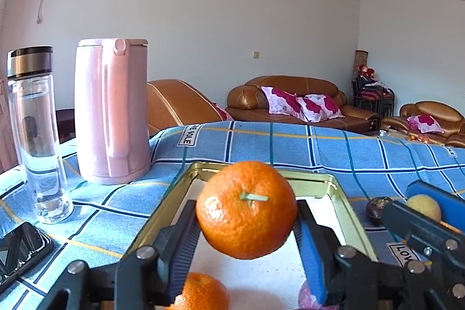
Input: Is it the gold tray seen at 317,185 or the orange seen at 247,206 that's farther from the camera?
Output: My answer is the gold tray.
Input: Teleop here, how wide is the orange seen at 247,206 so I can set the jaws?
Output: I'd say 1.7 in.
